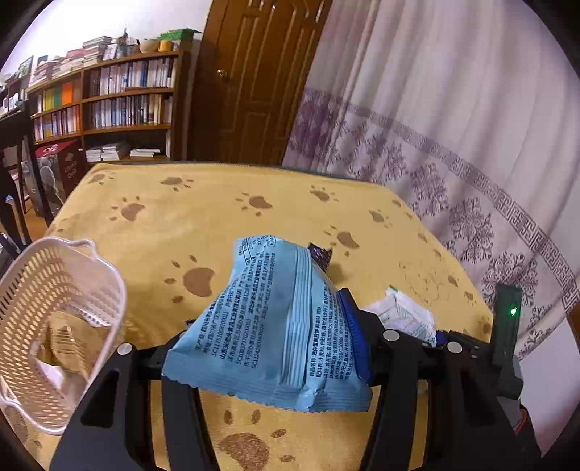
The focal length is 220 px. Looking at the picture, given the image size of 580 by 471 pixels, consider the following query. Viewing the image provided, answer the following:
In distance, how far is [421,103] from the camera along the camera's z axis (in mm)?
544

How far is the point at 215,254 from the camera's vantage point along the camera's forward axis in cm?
28.2

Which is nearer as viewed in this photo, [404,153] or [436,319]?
[436,319]

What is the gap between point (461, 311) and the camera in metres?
0.303

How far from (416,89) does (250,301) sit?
89.7 cm

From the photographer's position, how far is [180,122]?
1.312 metres

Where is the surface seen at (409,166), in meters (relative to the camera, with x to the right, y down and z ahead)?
(0.412, -0.240, 0.649)

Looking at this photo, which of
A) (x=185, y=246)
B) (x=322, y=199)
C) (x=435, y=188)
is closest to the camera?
(x=185, y=246)

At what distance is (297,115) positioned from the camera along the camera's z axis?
1.356 metres

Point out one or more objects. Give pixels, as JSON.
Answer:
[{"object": "white perforated plastic basket", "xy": [54, 326]}]

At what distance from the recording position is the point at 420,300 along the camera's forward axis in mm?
304

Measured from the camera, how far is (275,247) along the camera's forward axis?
0.353 feet

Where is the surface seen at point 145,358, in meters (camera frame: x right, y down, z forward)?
(-0.057, 0.049, 0.066)

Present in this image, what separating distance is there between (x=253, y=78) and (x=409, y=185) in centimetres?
131.5

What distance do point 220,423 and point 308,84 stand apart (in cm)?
157.6

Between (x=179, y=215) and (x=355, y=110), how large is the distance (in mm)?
998

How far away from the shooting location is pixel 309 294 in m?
0.092
